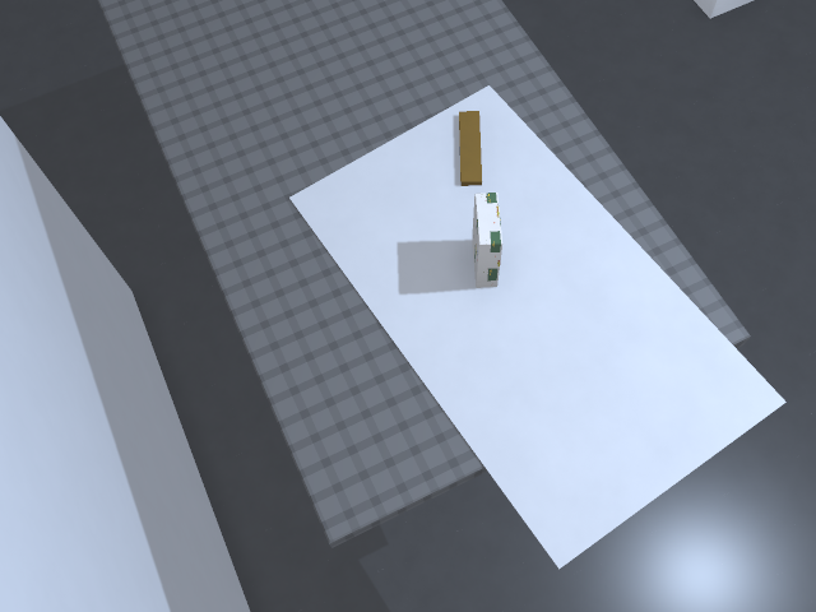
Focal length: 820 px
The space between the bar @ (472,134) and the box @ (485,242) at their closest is 7.7 cm.
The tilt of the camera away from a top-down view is 26°.
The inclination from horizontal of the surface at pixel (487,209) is 0°.
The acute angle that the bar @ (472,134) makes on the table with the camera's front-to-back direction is 5°.
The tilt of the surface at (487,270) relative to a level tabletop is 90°.
